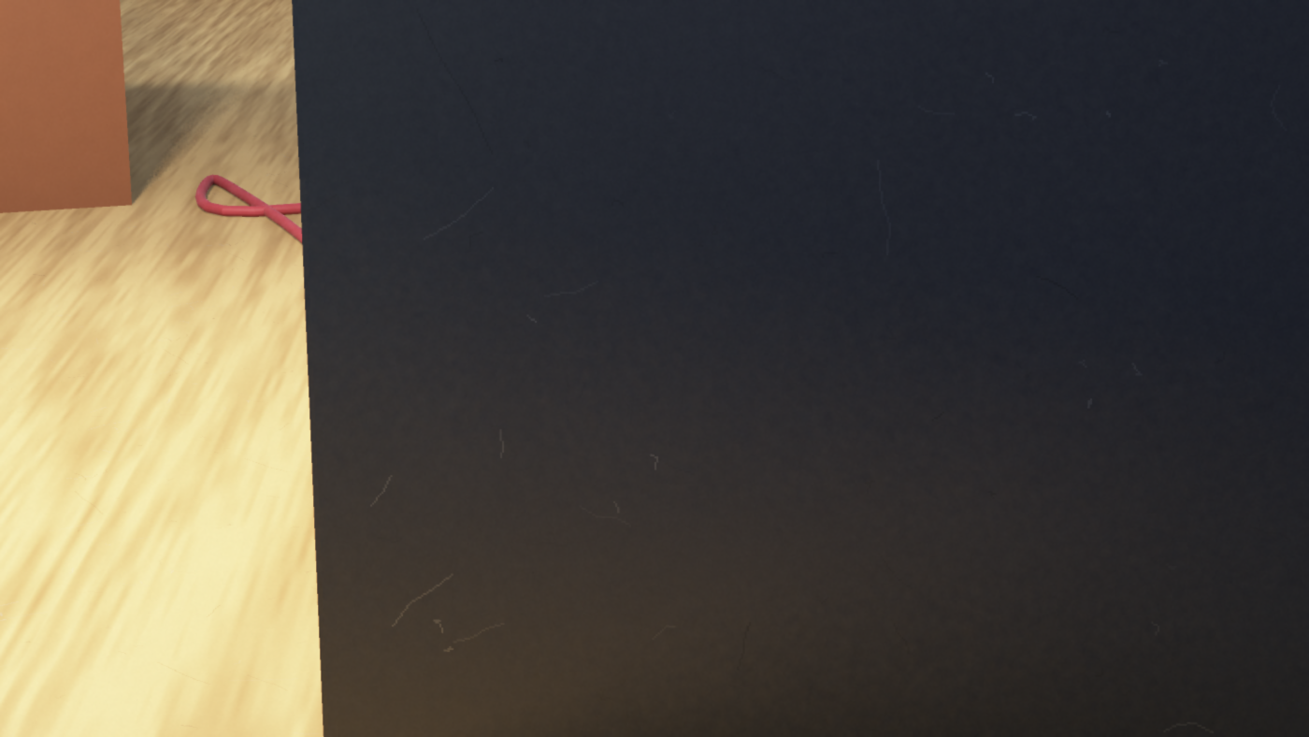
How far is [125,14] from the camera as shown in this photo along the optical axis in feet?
5.705

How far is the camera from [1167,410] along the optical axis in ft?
1.407

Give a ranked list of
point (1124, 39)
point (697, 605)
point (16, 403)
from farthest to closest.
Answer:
1. point (16, 403)
2. point (697, 605)
3. point (1124, 39)

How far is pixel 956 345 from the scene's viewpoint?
43.2 centimetres

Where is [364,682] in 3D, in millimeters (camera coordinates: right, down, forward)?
(-52, 57, 465)

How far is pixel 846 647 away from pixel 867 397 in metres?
0.045

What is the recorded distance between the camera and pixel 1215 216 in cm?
42.0

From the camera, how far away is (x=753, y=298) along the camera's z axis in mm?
436

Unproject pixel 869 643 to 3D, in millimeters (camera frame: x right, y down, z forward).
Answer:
(37, 48, 447)

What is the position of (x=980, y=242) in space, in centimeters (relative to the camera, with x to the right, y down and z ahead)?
(5.4, -2.1, 42.7)

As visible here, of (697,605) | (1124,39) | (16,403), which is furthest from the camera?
(16,403)

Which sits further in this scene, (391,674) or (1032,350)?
(391,674)

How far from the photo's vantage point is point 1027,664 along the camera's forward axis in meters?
0.444

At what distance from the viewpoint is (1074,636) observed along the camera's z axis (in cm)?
44.1

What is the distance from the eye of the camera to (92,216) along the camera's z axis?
3.372 feet

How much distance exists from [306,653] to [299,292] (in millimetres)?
358

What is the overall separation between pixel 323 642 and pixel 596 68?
12.0 cm

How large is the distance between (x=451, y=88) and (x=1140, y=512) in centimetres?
13.7

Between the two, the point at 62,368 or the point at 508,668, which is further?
the point at 62,368

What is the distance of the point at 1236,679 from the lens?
438 millimetres

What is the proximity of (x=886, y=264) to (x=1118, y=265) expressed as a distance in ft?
0.125

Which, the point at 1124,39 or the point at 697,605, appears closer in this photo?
the point at 1124,39

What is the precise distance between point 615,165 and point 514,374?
0.136 ft
